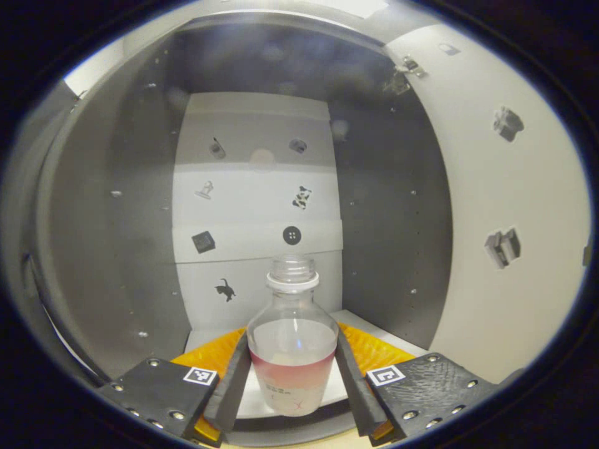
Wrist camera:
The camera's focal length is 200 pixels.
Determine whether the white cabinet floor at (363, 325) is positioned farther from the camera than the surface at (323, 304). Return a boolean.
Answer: false
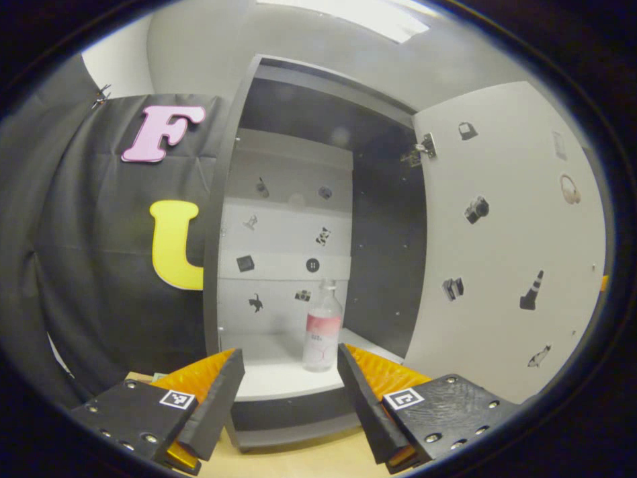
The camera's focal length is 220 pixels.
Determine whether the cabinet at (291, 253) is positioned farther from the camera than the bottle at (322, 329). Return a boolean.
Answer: true
